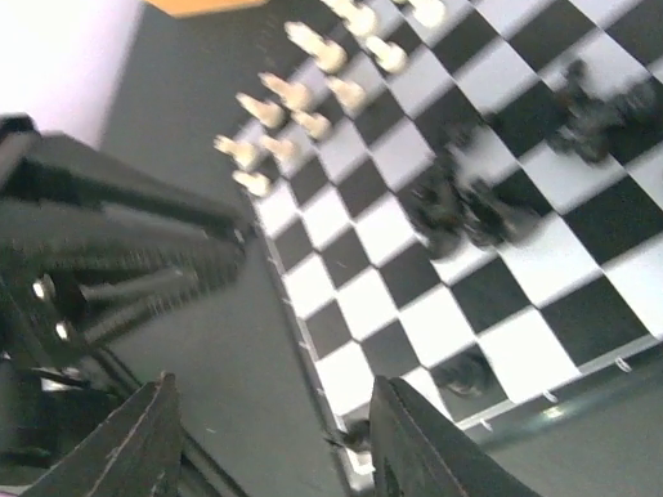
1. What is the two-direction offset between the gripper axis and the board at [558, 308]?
0.129 m right, 0.058 m down
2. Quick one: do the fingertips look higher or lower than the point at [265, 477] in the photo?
higher
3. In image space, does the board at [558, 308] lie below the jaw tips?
no
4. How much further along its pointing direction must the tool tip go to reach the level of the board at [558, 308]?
about 0.117 m
